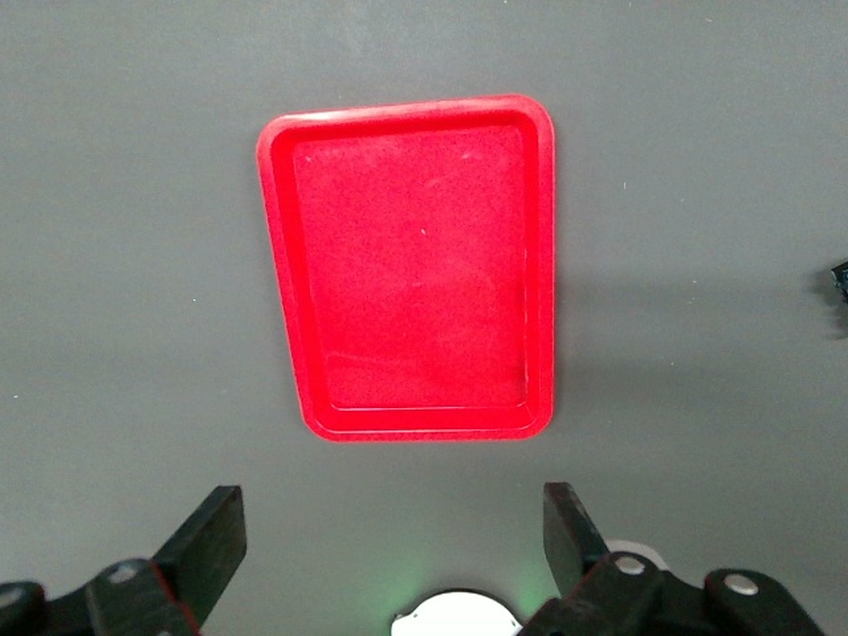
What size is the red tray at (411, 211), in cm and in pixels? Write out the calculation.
Actual size ~ 33.6 cm
Edge pixels: (404, 104), (412, 438)
Apparent size = sqrt((412 - 404)**2 + (438 - 104)**2) = 334 px
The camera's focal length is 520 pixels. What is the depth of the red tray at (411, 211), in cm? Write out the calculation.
Depth = focal length * actual size / apparent size = 520 * 33.6 / 334 = 52.3 cm
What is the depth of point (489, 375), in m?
0.548
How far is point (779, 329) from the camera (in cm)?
50.1
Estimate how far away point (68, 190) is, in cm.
52.1
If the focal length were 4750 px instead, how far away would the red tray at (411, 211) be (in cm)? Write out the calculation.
Depth = focal length * actual size / apparent size = 4750 * 33.6 / 334 = 477.8 cm
